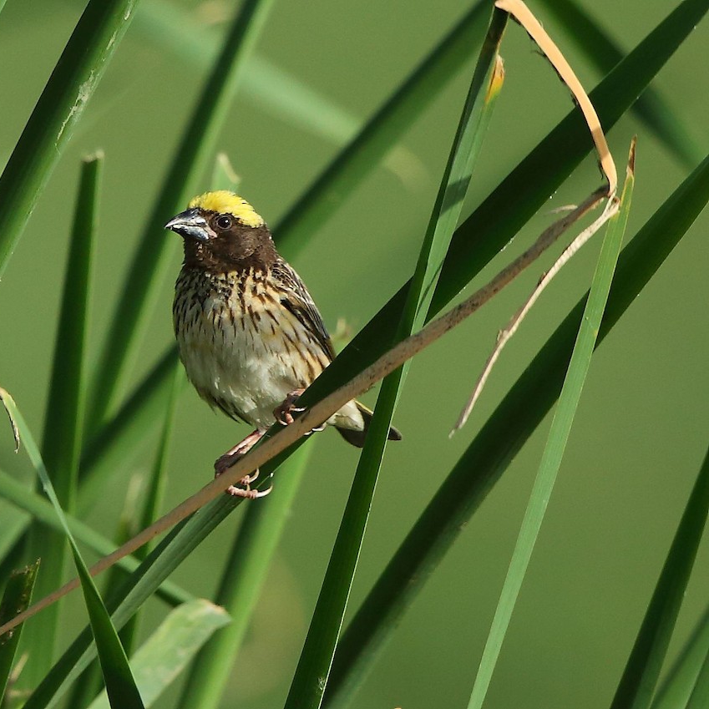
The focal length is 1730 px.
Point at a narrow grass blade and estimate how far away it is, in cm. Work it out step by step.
Location: (66, 417)
Edges: (33, 686), (98, 154)
Apparent span = √((98 - 33)² + (686 - 154)²) = 536 px
Actual span ≈ 17.7 cm
Distance from the camera = focal length × actual span / apparent span = 1730 × 17.7 / 536 = 57.1 cm
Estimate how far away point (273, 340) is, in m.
0.713
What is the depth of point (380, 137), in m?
0.600
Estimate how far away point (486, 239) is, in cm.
45.5
